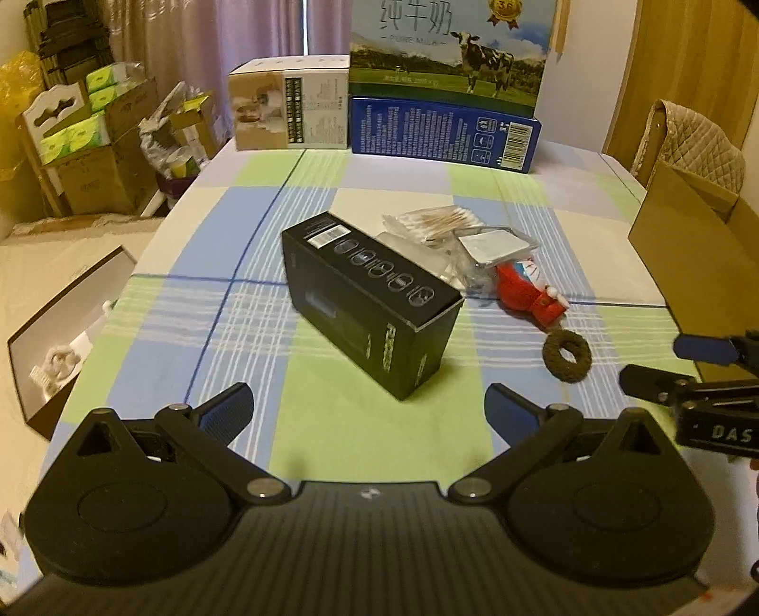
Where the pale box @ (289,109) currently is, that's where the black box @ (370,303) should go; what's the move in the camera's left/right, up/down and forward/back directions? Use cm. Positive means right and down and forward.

-11.9, -28.3, 25.5

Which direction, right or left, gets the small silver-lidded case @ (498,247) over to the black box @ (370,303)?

left

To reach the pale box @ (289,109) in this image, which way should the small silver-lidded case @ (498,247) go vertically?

up

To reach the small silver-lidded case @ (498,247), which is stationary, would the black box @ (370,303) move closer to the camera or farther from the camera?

farther

